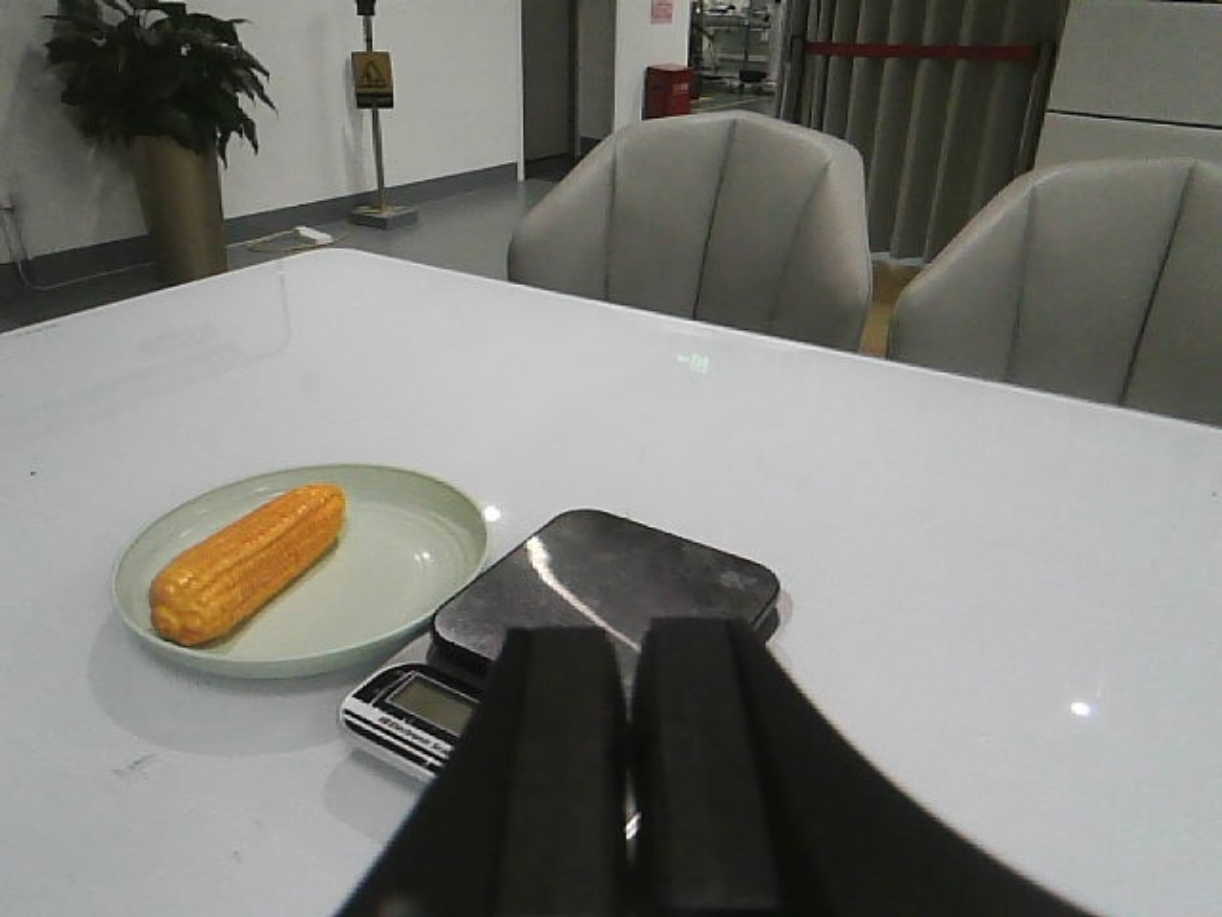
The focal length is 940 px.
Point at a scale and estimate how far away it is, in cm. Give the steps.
Location: (596, 568)
Edges: (340, 715), (720, 551)
Size in the image = √((720 − 340)² + (715 − 551)²) = 414 px
Physical size ≈ 20.9 cm
Distance = focal length × physical size / size in the image = 940 × 20.9 / 414 = 47.5 cm
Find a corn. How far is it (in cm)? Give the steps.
Location: (235, 572)
Edges: (153, 627), (344, 500)
Size in the image = √((344 − 153)² + (627 − 500)²) = 229 px
Physical size ≈ 12.3 cm
Distance = focal length × physical size / size in the image = 940 × 12.3 / 229 = 50.5 cm
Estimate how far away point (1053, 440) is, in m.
0.732
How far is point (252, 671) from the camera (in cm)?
43.8
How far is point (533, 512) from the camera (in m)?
0.609
